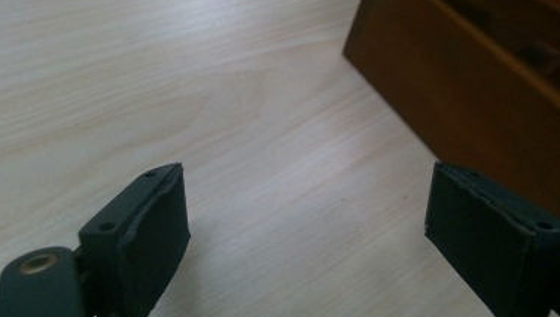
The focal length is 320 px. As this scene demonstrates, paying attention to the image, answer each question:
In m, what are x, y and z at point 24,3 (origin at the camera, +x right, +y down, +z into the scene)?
(-0.129, -0.078, 0.161)

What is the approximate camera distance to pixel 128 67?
149 mm

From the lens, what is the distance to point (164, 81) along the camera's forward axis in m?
0.148

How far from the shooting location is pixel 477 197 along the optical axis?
73 mm

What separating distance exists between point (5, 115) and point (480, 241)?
0.172m

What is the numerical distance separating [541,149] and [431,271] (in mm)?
56

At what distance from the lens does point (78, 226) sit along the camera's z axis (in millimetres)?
113

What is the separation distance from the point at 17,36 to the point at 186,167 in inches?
4.28

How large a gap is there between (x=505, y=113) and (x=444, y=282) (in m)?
0.064

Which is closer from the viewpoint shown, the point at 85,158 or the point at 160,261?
the point at 160,261

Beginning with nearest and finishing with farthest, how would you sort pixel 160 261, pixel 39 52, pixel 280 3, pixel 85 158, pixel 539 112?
1. pixel 160 261
2. pixel 539 112
3. pixel 85 158
4. pixel 39 52
5. pixel 280 3

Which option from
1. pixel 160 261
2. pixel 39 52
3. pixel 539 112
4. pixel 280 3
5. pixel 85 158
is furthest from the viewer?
pixel 280 3

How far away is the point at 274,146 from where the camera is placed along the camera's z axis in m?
0.139

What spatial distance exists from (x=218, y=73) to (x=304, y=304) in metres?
0.108

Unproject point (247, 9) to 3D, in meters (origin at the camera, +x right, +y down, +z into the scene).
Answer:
(-0.018, -0.082, 0.179)

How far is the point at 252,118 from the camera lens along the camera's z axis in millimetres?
144

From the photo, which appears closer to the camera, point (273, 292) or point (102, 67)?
point (273, 292)

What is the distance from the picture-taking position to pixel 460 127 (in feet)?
0.422

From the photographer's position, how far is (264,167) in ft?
0.439

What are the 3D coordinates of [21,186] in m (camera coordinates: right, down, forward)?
(-0.096, 0.010, 0.118)

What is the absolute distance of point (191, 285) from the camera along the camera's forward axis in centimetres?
10.9

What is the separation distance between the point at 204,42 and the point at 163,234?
0.116 metres

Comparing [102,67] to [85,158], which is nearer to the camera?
[85,158]
